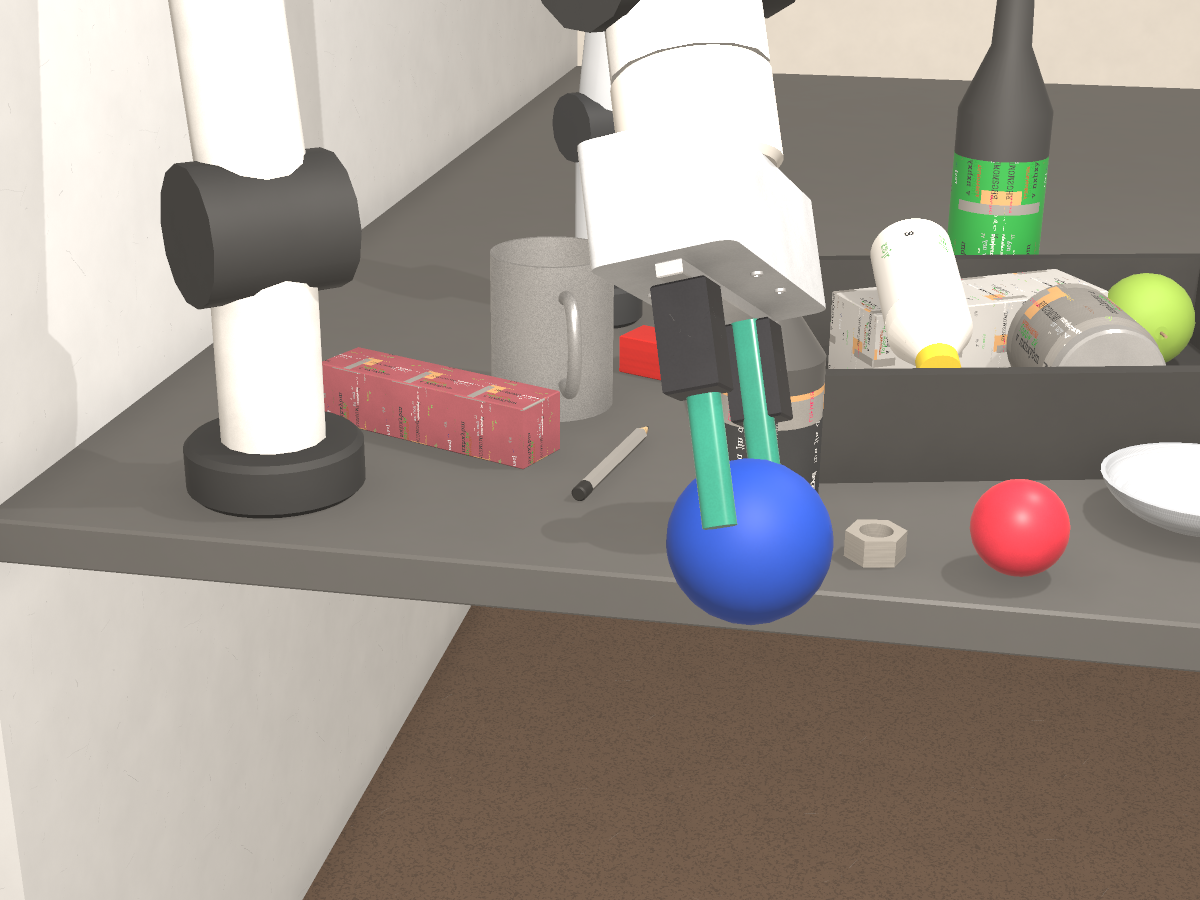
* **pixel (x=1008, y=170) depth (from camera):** 136.6 centimetres.
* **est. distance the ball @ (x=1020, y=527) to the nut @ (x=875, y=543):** 8.5 centimetres.
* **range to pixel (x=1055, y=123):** 234.8 centimetres.
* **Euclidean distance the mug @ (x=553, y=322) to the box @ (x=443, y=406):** 10.3 centimetres.
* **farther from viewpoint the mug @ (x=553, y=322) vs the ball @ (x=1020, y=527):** The mug.
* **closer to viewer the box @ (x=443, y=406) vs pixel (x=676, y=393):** Pixel (x=676, y=393).
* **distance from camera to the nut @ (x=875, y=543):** 100.0 centimetres.
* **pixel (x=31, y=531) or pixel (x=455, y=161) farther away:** Pixel (x=455, y=161).
